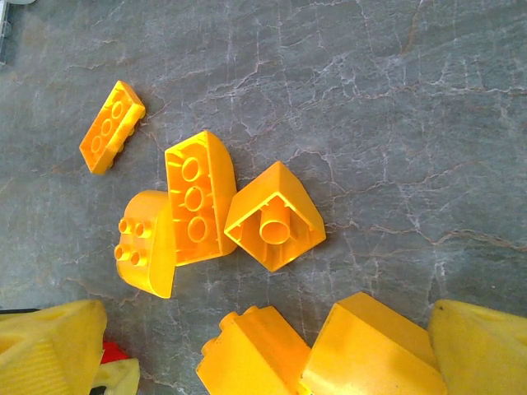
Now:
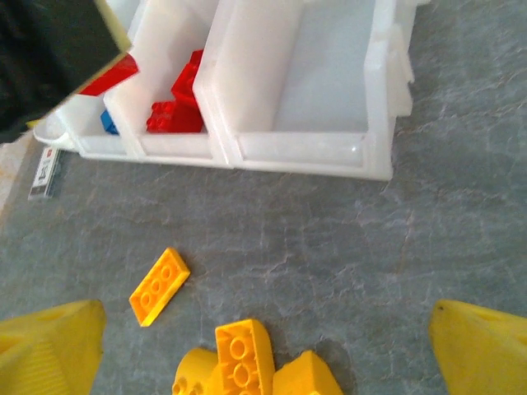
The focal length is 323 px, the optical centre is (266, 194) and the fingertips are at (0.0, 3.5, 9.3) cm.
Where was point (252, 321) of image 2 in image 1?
[208, 134]
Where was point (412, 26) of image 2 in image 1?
out of view
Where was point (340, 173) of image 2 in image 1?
out of view
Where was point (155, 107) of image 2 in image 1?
out of view
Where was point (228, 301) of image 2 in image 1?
[188, 133]
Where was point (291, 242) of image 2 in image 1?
[264, 46]
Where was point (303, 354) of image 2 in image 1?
[270, 168]
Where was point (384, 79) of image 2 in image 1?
out of view
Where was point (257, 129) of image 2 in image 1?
out of view
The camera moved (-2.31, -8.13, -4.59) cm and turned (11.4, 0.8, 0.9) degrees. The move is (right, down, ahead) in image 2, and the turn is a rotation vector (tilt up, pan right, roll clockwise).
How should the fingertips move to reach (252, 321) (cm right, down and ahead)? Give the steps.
Match in image 1: (208, 134)
Lens distortion: small
Corrected for the turn = (208, 134) rotated by (-11.4, -0.8, -0.9) degrees = (204, 200)
Disparity in y = 200 - 321 = -121 px
Pixels from centre = 200 - 194 = 6 px
Depth = (focal length · move down - pixels from centre · move ahead) / disparity = (323 · (-8.13) - 6 · (-4.59)) / (-121) = (-2625.99 - (-27.54)) / (-121) = -2598.45 / (-121) = 21.5 cm
Right of the camera = (x - centre x) · depth / focal length = (252 - 266) · 21.5 / 323 = -0.9 cm
Down from the camera = (y - centre y) · depth / focal length = (321 - 194) · 21.5 / 323 = 8.5 cm
From the fingertips = (right, down, depth) - fingertips = (-0.9, 8.5, 21.5) - (0.0, 3.5, 9.3) = (-0.9, 5.0, 12.2) cm
Is that point where the fingertips would close? no
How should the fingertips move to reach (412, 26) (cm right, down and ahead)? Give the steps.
Match in image 1: out of view, so can't triangulate
Depth by eye ≈ 23.3 cm
Right of the camera ≈ 10.6 cm
Down from the camera ≈ -12.3 cm
From the fingertips = (right, down, depth) - fingertips = (10.6, -12.3, 23.3) - (0.0, 3.5, 9.3) = (10.6, -15.8, 14.0) cm
Is that point where the fingertips would close? no
